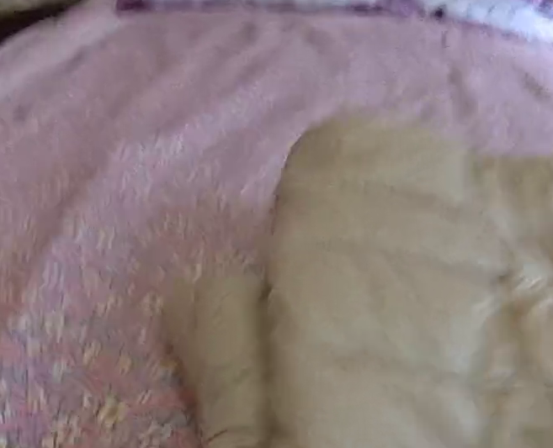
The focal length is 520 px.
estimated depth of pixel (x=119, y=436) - 162 mm
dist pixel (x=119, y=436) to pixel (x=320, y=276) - 90 mm
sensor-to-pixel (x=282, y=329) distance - 151 mm
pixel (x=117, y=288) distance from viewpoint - 234 mm
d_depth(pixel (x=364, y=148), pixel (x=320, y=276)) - 56 mm
